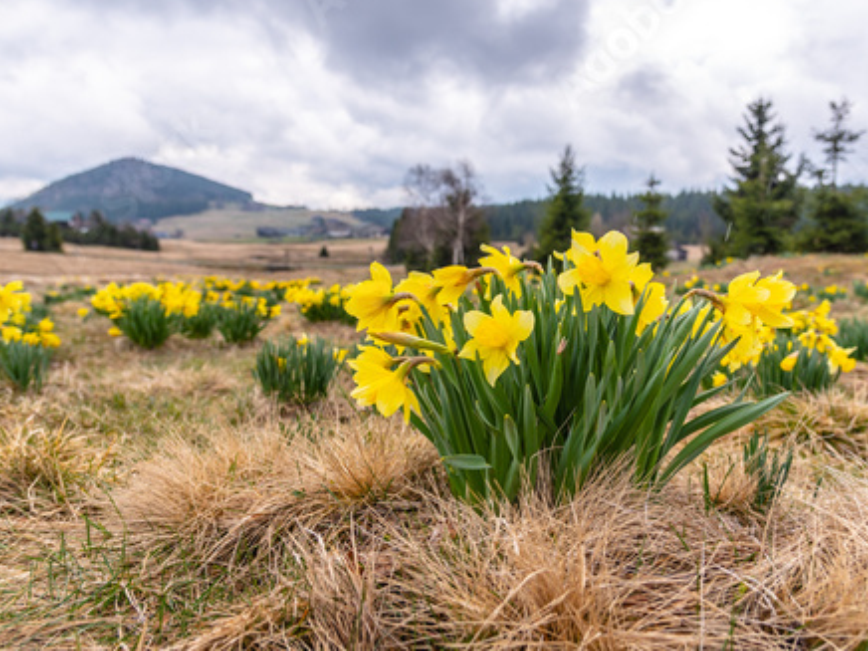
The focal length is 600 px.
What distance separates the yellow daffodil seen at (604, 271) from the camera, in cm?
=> Estimated at 49 centimetres.
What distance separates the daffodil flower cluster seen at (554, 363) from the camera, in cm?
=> Estimated at 51 centimetres.
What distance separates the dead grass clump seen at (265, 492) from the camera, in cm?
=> Estimated at 64 centimetres.
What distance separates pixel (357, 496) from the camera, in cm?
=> Estimated at 62 centimetres.
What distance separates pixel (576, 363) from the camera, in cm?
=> Estimated at 55 centimetres.
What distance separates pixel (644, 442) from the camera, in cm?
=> Estimated at 53 centimetres.
